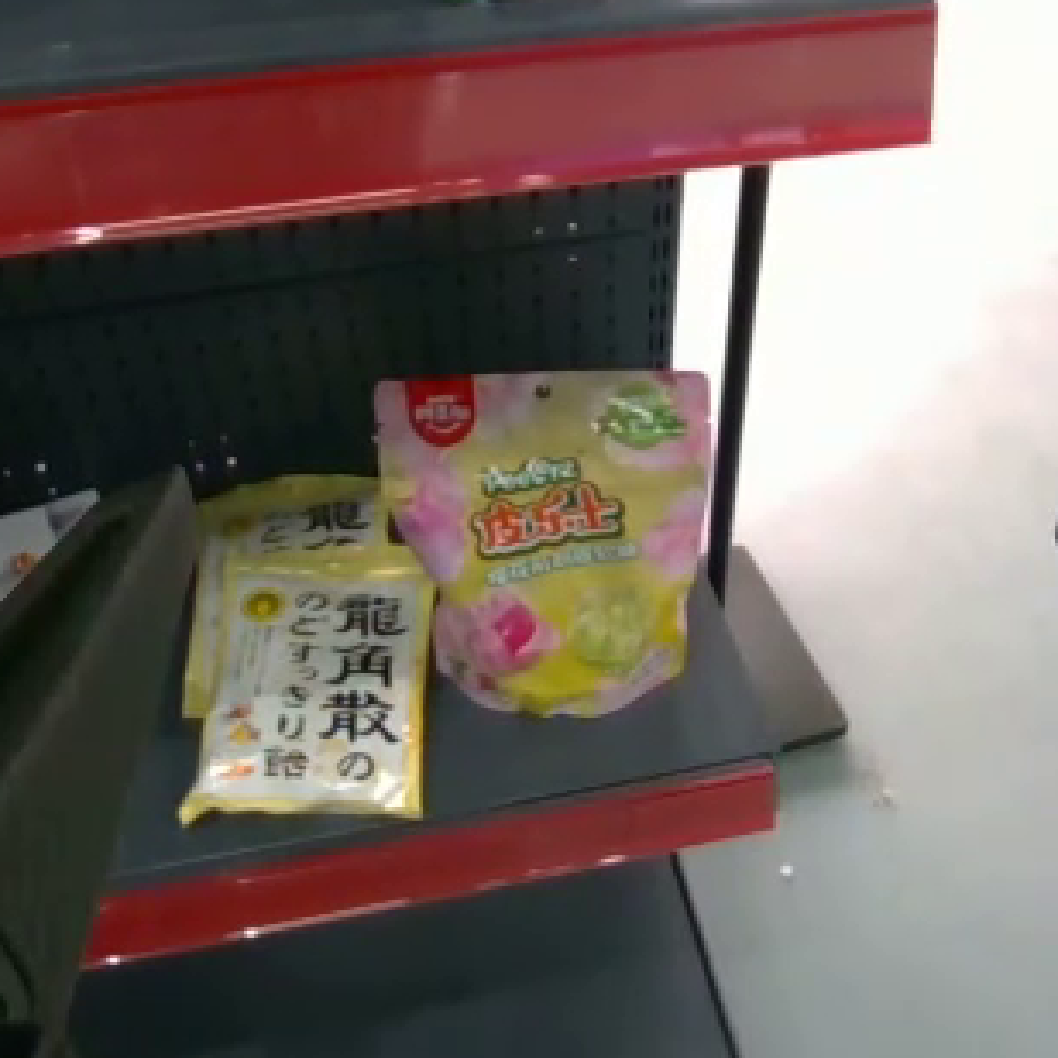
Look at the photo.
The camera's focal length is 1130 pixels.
The pink-green candy bag at (547,547) is approximately 16.0 centimetres in width.
From where the picture was taken, the yellow candy bag at (314,671) is about 66.4 centimetres away.
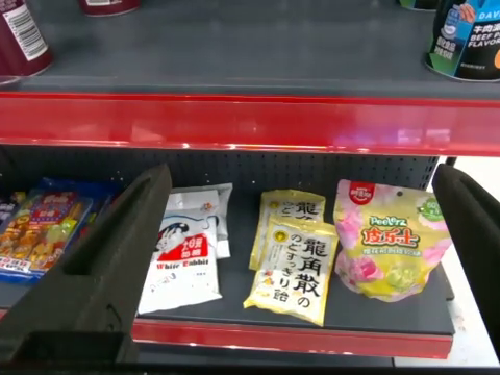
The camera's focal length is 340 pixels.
The green packet at (391,245) is approximately 15.6 centimetres in width.
From where the picture was taken, the green packet at (391,245) is about 51.2 centimetres away.
